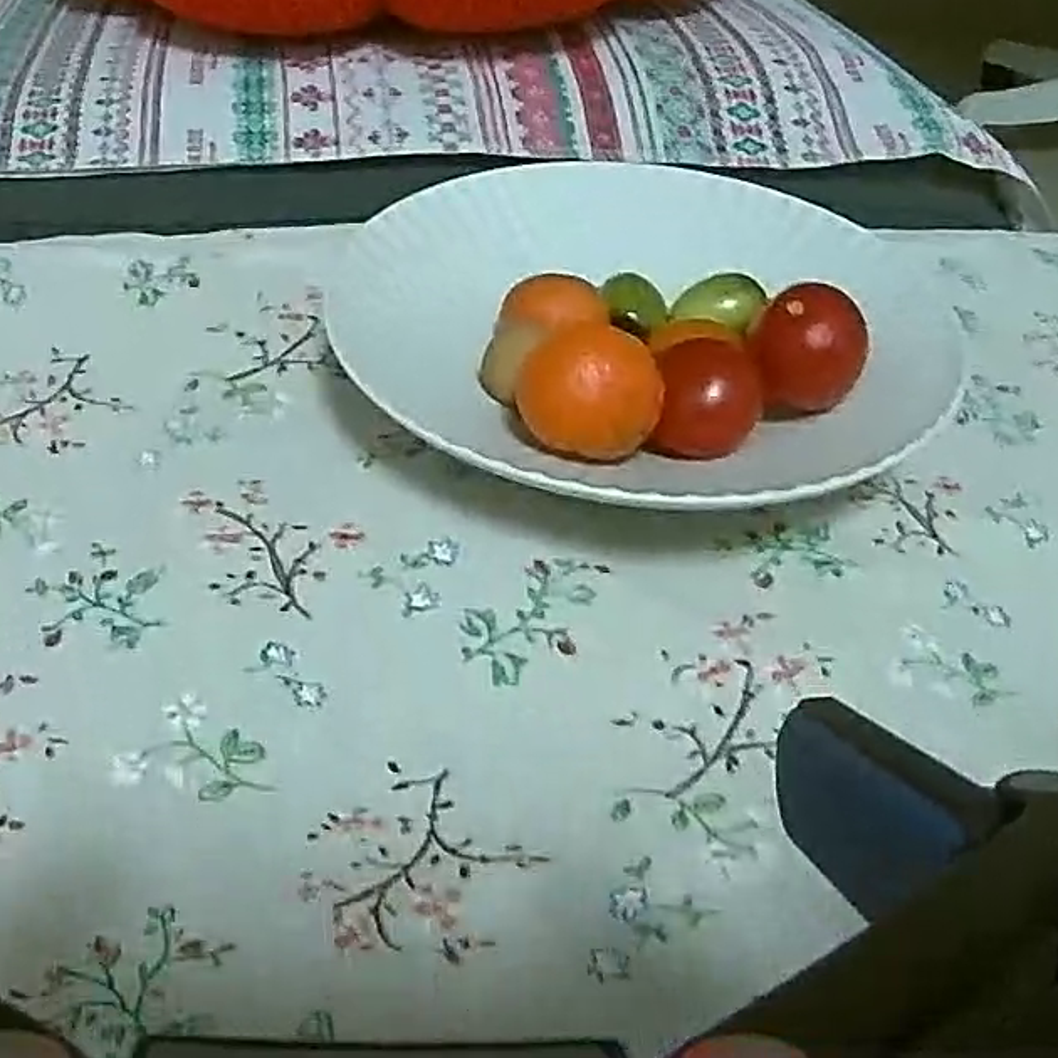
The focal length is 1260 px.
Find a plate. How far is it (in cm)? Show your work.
Position in the image: (904, 365)
Edges: (323, 301), (966, 373)
Size in the image = sqrt((966 - 323)^2 + (373 - 301)^2) = 647 px
Physical size ≈ 20.9 cm
Depth = focal length * physical size / size in the image = 1260 * 20.9 / 647 = 40.7 cm
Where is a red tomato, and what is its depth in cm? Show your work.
Position in the image: (706, 398)
Edges: (699, 460), (716, 329)
Size in the image = sqrt((716 - 699)^2 + (460 - 329)^2) = 132 px
Physical size ≈ 4.1 cm
Depth = focal length * physical size / size in the image = 1260 * 4.1 / 132 = 39.1 cm
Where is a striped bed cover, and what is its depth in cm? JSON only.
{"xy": [417, 88], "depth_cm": 54.1}
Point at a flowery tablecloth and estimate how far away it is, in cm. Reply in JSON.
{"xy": [249, 608], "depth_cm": 34.1}
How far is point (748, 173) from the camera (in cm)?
53.0
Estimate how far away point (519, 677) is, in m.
0.322
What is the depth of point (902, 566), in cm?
35.7
